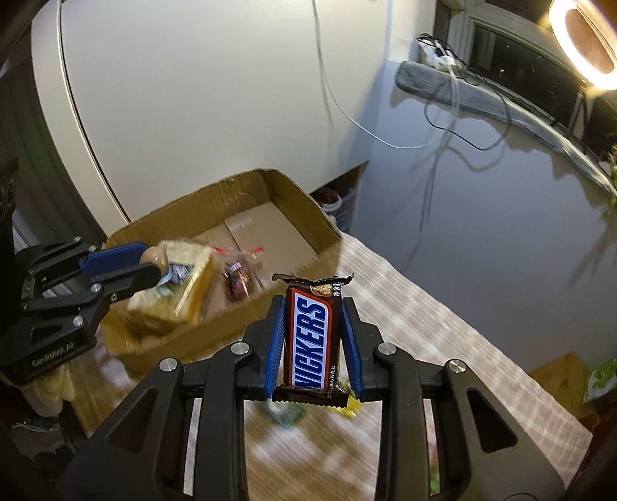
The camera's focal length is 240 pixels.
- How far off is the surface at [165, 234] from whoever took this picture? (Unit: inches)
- Somewhere near 11 inches.
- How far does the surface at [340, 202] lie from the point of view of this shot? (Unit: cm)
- Depth: 72 centimetres.
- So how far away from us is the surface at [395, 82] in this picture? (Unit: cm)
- Its depth is about 45 centimetres.
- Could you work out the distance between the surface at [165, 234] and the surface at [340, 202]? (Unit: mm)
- About 538 millimetres.
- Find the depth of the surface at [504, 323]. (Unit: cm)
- Roughly 54 centimetres from the viewpoint.
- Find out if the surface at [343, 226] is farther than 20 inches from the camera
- Yes.
